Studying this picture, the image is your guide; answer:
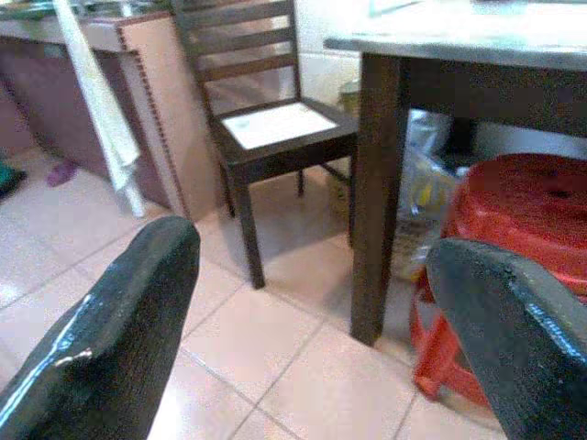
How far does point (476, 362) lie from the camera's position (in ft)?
0.277

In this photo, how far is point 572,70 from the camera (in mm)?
399

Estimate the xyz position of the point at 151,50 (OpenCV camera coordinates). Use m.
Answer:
(-0.420, -0.484, 1.075)

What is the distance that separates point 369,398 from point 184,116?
988 mm

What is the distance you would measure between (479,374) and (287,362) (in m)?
0.907

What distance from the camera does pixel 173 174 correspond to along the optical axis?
127.1cm

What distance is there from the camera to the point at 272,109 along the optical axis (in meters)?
1.138

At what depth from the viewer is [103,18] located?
3.420 ft

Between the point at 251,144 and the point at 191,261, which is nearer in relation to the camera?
the point at 191,261

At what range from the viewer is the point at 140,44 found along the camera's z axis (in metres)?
1.047

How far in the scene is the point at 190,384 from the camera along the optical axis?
906 millimetres

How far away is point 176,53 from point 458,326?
124.1 centimetres

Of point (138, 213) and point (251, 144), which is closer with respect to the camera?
point (251, 144)

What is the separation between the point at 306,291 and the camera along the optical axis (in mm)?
1098

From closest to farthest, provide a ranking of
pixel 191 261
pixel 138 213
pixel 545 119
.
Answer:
pixel 191 261 < pixel 545 119 < pixel 138 213

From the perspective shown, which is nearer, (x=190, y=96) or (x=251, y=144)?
(x=251, y=144)

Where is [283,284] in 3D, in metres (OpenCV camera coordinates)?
(-0.040, 0.198, 1.127)

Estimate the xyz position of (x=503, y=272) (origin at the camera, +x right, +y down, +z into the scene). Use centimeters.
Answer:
(4.1, 1.1, 7.4)

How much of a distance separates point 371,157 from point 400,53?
0.609ft

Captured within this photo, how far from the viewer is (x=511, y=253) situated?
0.081 metres

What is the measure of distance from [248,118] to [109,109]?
0.479 m

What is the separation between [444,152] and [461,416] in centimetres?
69.6

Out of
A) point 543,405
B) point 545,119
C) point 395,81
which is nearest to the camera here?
point 543,405
